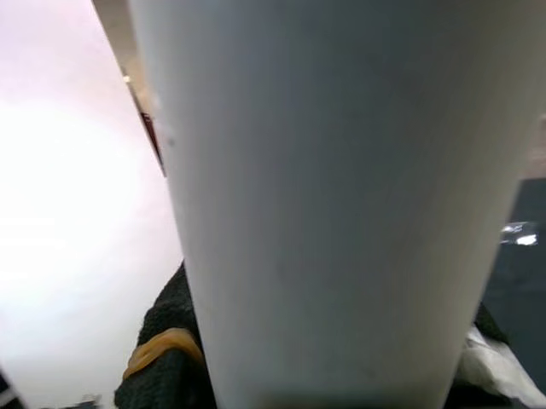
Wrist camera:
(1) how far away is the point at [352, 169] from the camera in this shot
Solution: Approximately 4.3 cm.
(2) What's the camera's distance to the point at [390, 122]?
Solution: Approximately 4.2 cm.
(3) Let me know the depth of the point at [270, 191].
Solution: Approximately 4.6 cm.
